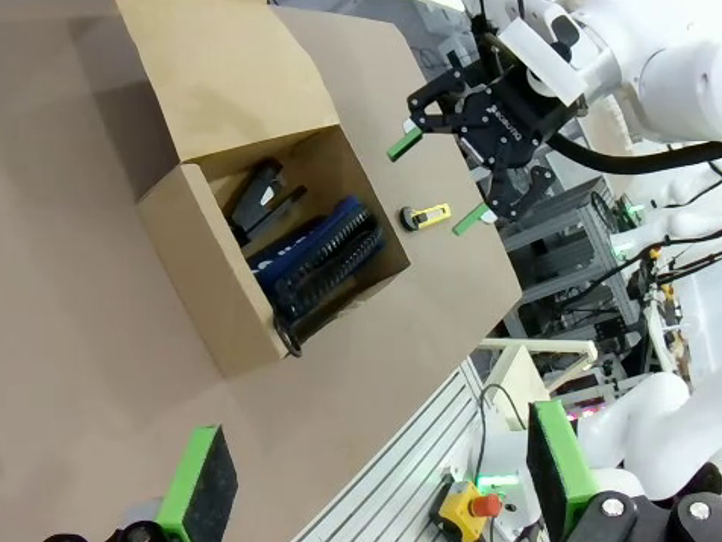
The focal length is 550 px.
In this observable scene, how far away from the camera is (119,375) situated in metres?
0.414

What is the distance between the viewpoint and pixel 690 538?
0.080 meters

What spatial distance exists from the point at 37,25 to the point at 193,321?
331 millimetres

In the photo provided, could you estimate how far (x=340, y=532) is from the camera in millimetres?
696

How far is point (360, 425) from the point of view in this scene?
0.604 metres

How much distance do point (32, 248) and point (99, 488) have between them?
195mm

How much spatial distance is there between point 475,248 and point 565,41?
1.817ft

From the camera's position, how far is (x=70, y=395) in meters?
0.376

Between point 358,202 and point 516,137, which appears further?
point 358,202

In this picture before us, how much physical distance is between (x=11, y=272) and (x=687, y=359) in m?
2.671

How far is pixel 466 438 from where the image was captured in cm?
97.9

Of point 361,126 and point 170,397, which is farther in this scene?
point 361,126

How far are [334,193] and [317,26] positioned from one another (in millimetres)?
333

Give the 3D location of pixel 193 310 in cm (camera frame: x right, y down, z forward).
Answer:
(-15.1, 3.5, 48.1)

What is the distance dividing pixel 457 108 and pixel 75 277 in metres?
0.366

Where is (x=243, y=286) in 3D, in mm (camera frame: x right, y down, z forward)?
(-95, 12, 438)

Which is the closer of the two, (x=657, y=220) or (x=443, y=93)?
(x=443, y=93)

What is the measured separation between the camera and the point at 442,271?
2.762ft

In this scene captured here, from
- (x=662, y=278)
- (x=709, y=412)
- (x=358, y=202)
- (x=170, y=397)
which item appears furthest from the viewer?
(x=662, y=278)

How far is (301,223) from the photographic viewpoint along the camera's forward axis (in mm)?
633

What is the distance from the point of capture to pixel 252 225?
546 mm

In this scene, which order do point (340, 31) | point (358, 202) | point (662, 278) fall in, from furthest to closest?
point (662, 278)
point (340, 31)
point (358, 202)

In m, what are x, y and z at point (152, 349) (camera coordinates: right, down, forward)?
(-0.178, 0.067, 0.445)
